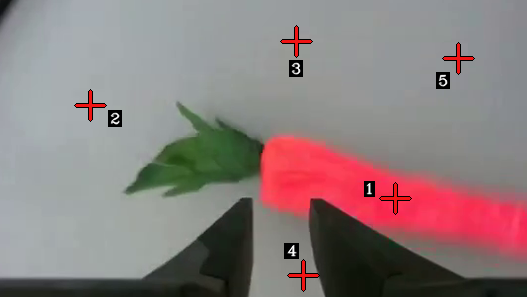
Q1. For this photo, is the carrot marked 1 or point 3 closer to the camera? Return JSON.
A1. {"answer": "carrot marked 1"}

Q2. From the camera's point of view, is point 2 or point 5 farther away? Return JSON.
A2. {"answer": "point 2"}

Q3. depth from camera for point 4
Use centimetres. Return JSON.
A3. {"answer_cm": 17.3}

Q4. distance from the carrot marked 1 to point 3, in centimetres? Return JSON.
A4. {"answer_cm": 10.7}

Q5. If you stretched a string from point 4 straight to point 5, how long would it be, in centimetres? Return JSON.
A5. {"answer_cm": 14.3}

